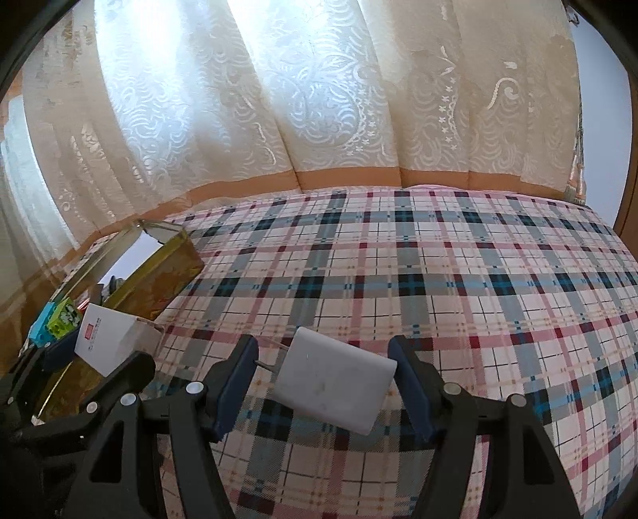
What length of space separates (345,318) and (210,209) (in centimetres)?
32.2

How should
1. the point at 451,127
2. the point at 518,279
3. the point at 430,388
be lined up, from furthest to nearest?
1. the point at 451,127
2. the point at 518,279
3. the point at 430,388

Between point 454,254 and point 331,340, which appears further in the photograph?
point 454,254

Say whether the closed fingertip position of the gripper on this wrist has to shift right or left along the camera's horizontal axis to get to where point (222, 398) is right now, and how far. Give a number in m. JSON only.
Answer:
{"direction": "left", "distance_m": 0.034}

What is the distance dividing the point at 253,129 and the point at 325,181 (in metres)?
0.128

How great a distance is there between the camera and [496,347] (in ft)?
0.424

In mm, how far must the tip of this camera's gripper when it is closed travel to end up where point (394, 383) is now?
49

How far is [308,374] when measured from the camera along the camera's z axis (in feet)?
0.318

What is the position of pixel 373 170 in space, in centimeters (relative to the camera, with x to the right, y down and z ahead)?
(6.9, -14.1, 30.6)

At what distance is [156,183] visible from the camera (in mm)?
347

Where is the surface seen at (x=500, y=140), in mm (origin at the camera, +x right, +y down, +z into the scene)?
(238, -178, 225)

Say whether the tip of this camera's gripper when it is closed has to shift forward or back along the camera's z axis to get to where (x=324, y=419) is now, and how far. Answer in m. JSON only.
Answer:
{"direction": "back", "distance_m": 0.037}

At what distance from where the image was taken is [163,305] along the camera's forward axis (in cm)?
21.3

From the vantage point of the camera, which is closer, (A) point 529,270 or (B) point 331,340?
(B) point 331,340

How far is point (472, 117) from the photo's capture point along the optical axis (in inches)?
8.60

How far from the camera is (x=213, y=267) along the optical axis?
0.823ft

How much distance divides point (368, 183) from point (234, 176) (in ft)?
0.665

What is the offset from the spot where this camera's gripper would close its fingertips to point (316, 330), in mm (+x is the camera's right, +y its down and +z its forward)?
(-5, 3, 41)

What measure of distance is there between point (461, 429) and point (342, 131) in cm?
31.6

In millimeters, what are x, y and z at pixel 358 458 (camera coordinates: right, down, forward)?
(19, 97, 102)

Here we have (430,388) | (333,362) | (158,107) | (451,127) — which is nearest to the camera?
(430,388)

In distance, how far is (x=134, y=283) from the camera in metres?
0.179

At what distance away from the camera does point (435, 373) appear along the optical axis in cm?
8.1

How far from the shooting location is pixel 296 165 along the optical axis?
0.326m

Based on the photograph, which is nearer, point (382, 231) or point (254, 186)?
point (382, 231)

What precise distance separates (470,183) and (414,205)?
0.106 m

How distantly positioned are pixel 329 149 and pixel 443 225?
0.176 meters
